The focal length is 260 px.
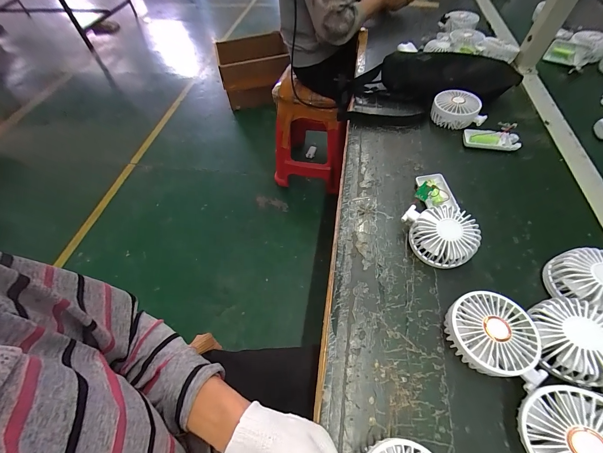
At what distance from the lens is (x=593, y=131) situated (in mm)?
564

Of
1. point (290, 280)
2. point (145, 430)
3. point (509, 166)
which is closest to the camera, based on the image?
point (145, 430)

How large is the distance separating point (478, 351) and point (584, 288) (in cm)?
16.3

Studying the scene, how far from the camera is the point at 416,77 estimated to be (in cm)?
62.1

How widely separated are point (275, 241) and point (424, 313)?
3.446 ft

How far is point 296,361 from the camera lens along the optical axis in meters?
0.459

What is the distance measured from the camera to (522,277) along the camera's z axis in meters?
0.365

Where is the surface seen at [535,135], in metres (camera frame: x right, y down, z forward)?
(0.470, -0.182, 0.524)

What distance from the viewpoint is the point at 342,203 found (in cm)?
46.0

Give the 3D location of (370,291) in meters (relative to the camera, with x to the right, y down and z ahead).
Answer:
(0.096, 0.091, 0.366)

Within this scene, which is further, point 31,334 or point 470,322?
point 470,322

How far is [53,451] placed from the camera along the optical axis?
157mm

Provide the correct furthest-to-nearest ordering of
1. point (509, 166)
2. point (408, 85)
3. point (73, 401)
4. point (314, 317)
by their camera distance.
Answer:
point (314, 317)
point (408, 85)
point (509, 166)
point (73, 401)

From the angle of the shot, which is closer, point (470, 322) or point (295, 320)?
point (470, 322)

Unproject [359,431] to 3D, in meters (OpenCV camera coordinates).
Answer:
(0.063, 0.221, 0.282)

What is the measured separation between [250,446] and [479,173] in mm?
538

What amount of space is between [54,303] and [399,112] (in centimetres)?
67.5

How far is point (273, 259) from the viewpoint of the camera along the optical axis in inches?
51.93

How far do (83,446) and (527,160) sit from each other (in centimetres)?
70.7

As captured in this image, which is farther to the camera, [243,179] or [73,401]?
[243,179]

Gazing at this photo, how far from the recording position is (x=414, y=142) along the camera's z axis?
54.0cm

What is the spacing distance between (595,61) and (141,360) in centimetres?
119.5

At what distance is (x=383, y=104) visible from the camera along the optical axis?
0.617 m
